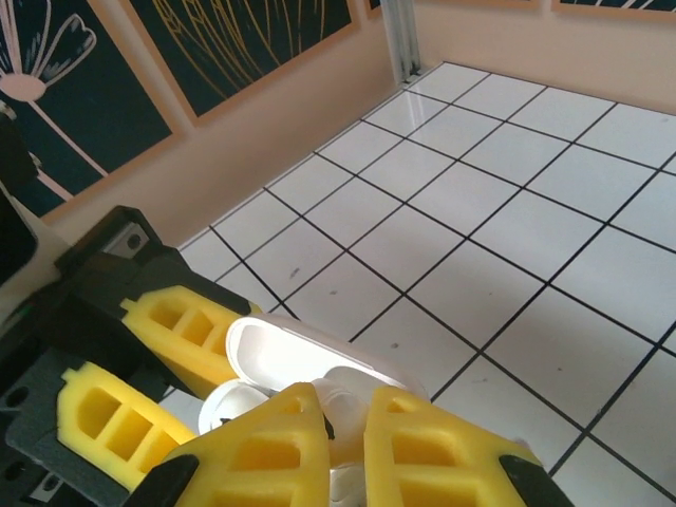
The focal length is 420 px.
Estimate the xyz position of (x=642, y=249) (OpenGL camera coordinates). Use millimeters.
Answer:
(296, 8, -401)

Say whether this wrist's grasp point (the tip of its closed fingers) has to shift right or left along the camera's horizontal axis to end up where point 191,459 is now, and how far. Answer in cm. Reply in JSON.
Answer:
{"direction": "left", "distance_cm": 2.4}

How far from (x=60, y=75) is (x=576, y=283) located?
24.09 inches

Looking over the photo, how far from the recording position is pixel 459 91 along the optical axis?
0.67 meters

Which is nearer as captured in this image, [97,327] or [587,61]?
[97,327]

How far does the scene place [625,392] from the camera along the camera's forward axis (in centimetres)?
32.7

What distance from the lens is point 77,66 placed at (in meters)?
0.49

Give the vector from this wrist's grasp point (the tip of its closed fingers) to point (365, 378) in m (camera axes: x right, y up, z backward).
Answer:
(0.005, 0.006, -0.006)

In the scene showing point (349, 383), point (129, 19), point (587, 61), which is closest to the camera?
point (349, 383)

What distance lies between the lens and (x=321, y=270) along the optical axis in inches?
19.64

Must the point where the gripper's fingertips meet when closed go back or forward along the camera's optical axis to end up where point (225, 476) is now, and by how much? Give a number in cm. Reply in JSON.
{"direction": "back", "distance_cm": 3.4}

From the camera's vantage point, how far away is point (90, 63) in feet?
1.64

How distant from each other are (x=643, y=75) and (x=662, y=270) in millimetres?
279

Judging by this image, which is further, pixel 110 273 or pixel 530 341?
pixel 530 341

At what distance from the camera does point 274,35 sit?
2.047 feet

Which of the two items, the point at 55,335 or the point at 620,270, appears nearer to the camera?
the point at 55,335

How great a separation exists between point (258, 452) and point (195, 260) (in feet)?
1.75

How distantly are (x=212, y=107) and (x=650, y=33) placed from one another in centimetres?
56.4

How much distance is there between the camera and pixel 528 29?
584 millimetres

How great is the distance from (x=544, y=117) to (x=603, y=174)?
13.6 cm

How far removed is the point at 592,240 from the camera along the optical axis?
0.42 metres

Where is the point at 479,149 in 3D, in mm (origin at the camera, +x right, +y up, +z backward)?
(191, 147, -562)

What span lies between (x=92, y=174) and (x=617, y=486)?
0.65 metres

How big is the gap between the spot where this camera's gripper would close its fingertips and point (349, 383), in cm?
0.8

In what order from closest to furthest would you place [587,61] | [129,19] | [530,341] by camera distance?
1. [530,341]
2. [129,19]
3. [587,61]

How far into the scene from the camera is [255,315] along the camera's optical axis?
0.12 m

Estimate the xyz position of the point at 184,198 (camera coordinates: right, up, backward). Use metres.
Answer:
(-0.238, 0.093, -0.647)
